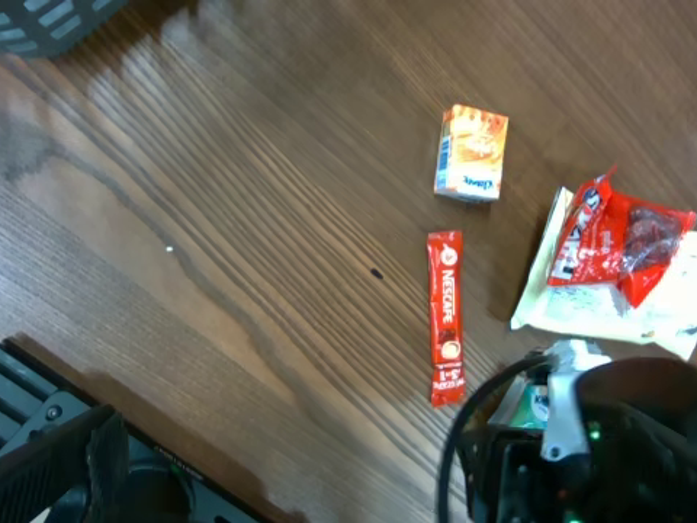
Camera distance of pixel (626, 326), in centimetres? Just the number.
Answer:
43.3
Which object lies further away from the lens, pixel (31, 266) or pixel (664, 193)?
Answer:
pixel (664, 193)
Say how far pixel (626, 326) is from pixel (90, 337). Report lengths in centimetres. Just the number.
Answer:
45.9
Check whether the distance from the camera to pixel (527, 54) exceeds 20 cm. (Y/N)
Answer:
Y
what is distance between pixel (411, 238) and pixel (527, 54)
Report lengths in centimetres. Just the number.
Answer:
21.0
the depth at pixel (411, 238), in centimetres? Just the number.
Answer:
41.3
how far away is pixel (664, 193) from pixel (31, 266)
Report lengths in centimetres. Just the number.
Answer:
58.6
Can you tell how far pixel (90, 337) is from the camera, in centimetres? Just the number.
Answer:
35.1
